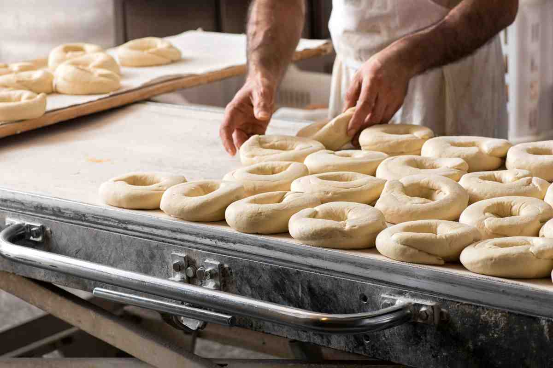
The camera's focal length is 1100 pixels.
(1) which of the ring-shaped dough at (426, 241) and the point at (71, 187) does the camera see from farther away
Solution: point at (71, 187)
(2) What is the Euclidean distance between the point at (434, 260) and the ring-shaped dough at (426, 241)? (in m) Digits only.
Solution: 0.03
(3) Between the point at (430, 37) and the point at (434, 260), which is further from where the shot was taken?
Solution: point at (430, 37)
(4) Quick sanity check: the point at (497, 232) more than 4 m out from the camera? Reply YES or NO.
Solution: NO
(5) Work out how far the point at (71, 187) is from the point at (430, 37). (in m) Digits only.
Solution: 0.79
